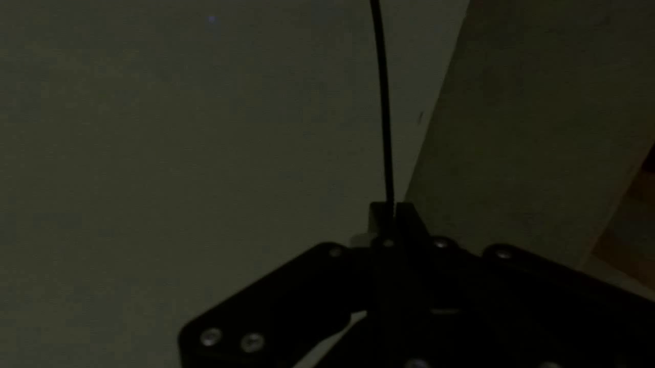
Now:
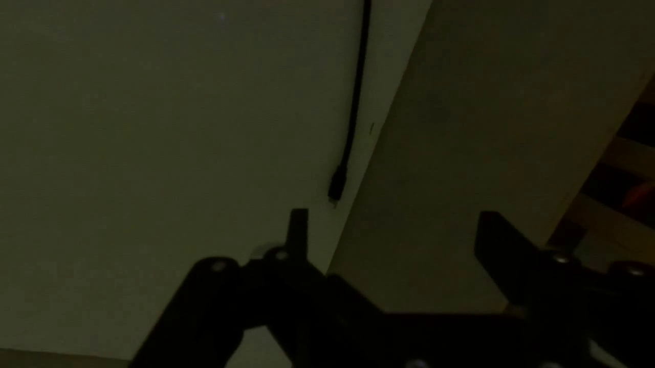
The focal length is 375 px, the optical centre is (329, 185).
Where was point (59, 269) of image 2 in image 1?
[105, 301]
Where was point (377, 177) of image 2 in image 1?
[428, 171]
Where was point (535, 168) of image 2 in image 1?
[595, 143]
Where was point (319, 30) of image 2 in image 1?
[357, 19]
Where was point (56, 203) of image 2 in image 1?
[96, 233]
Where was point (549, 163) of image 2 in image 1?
[610, 137]
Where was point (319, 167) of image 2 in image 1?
[366, 166]
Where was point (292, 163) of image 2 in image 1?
[337, 166]
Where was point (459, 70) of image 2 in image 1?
[510, 46]
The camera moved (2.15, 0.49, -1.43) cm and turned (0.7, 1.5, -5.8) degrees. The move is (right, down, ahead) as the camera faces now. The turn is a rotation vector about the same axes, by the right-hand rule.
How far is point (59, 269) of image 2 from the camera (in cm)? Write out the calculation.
In image 1: (105, 301)
Lens distortion: small
Corrected for the turn = (105, 301) rotated by (-0.7, -1.5, 5.8) degrees = (80, 284)
Parallax in x = 80 − 59 = 21 px
Pixels from centre = 80 − 329 = -249 px
Depth = (focal length × move right − pixels from centre × move ahead) / parallax = (375 × 2.15 − (-249) × (-1.43)) / 21 = (806.25 − 356.07) / 21 = 450.18 / 21 = 21.4 cm
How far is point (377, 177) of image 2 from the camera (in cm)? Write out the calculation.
In image 1: (428, 171)
Lens distortion: small
Corrected for the turn = (428, 171) rotated by (-0.7, -1.5, 5.8) degrees = (418, 185)
Parallax in x = 418 − 377 = 41 px
Pixels from centre = 418 − 329 = 89 px
Depth = (focal length × move right − pixels from centre × move ahead) / parallax = (375 × 2.15 − 89 × (-1.43)) / 41 = (806.25 − (-127.27)) / 41 = 933.52 / 41 = 22.8 cm
